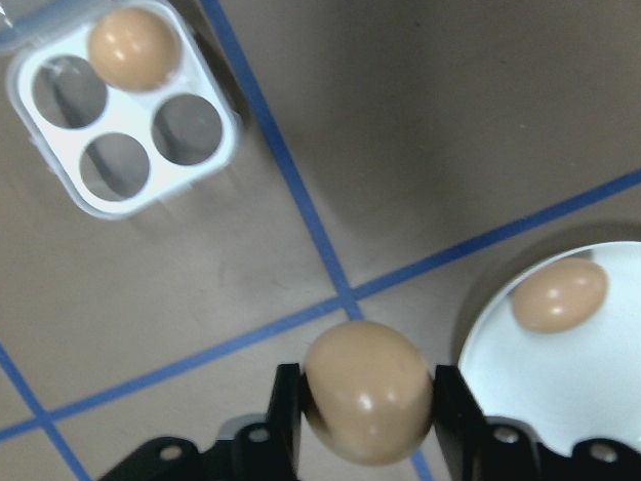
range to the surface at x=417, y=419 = 13.9cm.
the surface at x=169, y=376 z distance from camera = 33.7cm.
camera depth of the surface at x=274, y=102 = 28.4cm.
